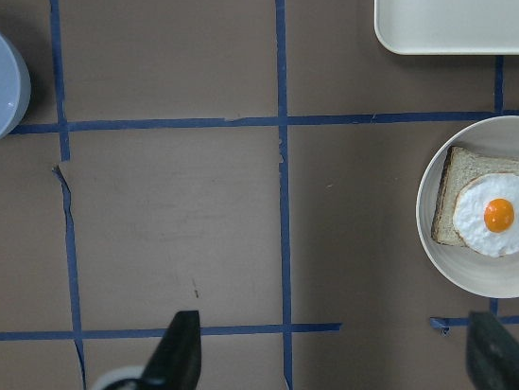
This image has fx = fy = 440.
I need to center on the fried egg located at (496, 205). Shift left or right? Right
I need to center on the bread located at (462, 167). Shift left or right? Right
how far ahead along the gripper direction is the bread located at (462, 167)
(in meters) 0.315 m
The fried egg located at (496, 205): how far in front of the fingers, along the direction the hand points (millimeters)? 306 mm
